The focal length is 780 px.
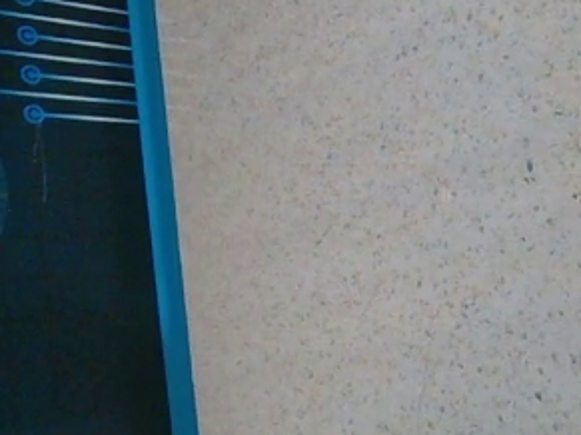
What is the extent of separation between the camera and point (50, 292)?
0.714 meters

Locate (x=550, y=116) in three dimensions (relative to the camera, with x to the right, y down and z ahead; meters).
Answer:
(0.115, -0.044, 0.344)

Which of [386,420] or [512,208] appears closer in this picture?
[512,208]

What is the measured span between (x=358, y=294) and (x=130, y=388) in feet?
1.125

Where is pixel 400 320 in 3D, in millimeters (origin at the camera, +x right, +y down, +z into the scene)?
(61, 57, 430)

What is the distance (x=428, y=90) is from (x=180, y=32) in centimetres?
32.8

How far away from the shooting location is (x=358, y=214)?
465mm

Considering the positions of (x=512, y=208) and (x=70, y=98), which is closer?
(x=512, y=208)

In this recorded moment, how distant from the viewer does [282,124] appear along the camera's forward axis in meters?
0.542

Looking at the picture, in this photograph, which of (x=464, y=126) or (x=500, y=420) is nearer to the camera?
(x=500, y=420)

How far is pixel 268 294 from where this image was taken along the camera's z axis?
0.557 metres

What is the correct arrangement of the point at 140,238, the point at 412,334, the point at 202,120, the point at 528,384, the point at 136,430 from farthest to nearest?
the point at 140,238 > the point at 136,430 > the point at 202,120 > the point at 412,334 > the point at 528,384

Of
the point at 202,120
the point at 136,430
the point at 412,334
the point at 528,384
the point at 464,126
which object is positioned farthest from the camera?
the point at 136,430

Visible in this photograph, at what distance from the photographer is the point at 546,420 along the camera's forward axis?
1.110 feet

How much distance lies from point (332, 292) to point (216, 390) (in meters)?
0.189

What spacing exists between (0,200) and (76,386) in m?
0.175

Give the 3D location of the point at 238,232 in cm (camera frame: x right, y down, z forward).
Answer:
(-3.8, 1.2, 59.6)

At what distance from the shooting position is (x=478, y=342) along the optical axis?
0.378m

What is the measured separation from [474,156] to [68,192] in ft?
1.521

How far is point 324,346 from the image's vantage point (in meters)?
0.495

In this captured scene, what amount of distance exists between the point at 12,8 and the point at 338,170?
0.423 m

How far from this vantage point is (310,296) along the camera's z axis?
0.510 m

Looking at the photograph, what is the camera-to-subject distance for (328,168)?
49.3cm
